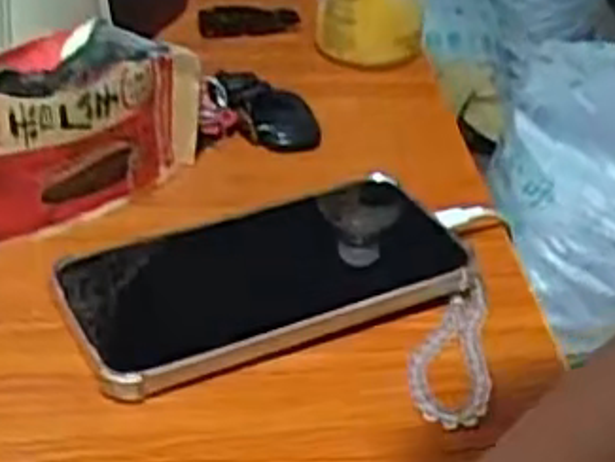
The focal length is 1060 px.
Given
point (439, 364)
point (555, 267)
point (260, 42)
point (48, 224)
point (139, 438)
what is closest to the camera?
point (139, 438)

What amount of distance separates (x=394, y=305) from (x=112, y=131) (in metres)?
0.148

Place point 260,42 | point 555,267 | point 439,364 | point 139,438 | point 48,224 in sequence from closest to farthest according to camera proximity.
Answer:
point 139,438 → point 439,364 → point 48,224 → point 260,42 → point 555,267

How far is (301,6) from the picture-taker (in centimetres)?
68.7

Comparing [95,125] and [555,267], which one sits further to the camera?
[555,267]

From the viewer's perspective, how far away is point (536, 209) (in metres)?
1.062

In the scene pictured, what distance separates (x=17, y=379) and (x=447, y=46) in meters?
1.291

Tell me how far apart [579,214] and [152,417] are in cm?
72.7

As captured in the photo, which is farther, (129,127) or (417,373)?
(129,127)

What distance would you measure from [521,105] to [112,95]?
684 millimetres

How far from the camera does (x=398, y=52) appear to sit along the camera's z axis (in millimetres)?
655

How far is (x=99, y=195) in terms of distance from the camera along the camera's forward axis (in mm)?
487

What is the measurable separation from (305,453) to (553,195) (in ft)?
2.378

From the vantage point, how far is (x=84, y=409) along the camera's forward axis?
389mm

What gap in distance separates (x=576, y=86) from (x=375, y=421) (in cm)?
74.7

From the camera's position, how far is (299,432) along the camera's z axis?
0.389 meters

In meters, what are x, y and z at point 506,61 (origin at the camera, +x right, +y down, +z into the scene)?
(0.330, -0.282, 1.766)

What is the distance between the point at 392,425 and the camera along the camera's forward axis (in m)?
0.395

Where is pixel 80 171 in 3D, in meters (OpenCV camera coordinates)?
(-0.101, -0.027, 0.472)

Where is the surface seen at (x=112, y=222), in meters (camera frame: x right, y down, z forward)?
(-0.091, -0.004, 0.496)

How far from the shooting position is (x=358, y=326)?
0.435m

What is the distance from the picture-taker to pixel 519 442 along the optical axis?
0.993ft
